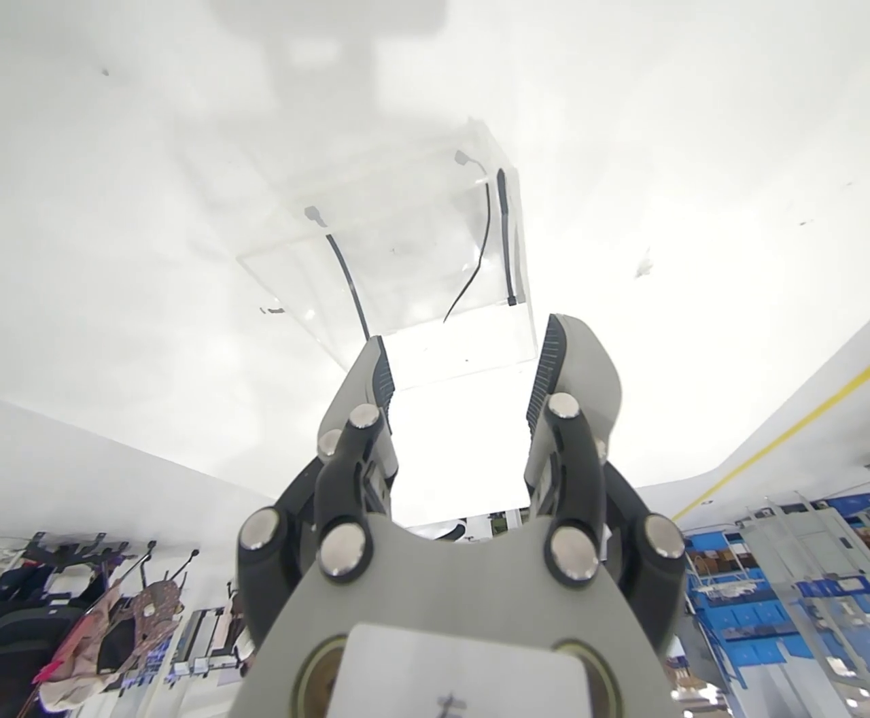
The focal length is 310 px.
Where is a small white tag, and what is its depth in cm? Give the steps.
Location: (394, 672)
Endpoints: (339, 671), (584, 671)
Size in pixels = 584 - 339 = 245 px
Actual size ≈ 3.5 cm
Depth = focal length × actual size / size in pixels = 310 × 3.5 / 245 = 4.4 cm
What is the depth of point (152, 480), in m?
1.809
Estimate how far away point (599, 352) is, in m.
0.095
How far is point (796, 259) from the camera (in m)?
0.173
